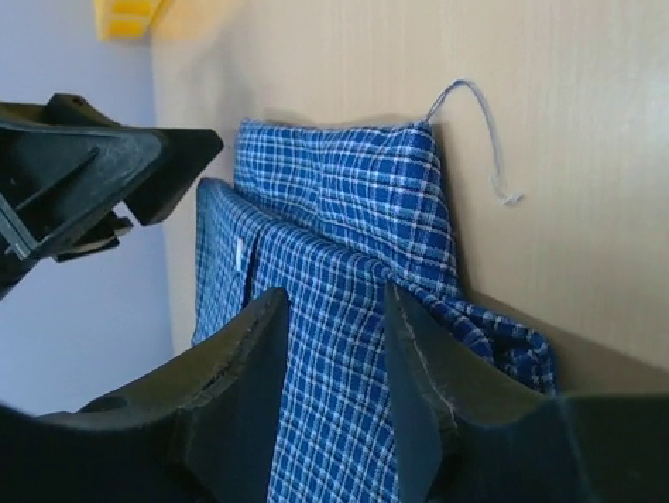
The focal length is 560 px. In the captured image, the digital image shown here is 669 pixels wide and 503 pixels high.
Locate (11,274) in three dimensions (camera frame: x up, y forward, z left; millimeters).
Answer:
(-13, 332, 184)

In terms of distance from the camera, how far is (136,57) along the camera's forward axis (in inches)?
30.44

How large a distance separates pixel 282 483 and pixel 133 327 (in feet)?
2.277

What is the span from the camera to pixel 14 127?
27.1cm

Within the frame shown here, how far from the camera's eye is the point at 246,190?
11.72 inches

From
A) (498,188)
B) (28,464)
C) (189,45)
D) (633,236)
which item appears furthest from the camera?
(189,45)

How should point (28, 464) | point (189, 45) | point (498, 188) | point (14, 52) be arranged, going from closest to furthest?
point (28, 464) → point (498, 188) → point (189, 45) → point (14, 52)

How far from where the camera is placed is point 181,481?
0.063m

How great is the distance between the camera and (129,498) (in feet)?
0.188

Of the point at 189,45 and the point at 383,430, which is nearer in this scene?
the point at 383,430

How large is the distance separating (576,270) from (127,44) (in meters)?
0.787

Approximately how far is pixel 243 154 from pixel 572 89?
8.14 inches

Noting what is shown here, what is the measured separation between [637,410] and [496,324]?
87mm

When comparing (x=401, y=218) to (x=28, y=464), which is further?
(x=401, y=218)

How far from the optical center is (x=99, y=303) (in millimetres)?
823

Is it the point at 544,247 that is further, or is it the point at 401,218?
the point at 401,218

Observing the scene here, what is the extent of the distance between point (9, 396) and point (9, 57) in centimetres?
45.3

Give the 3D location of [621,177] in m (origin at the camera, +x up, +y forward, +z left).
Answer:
(0.013, 0.097, -0.050)

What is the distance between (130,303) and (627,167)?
0.825 m

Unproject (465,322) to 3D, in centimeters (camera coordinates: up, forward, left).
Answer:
(-1.6, 12.6, -2.8)

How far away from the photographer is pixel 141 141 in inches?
10.43

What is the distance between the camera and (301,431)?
202 mm

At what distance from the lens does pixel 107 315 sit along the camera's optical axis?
832 mm
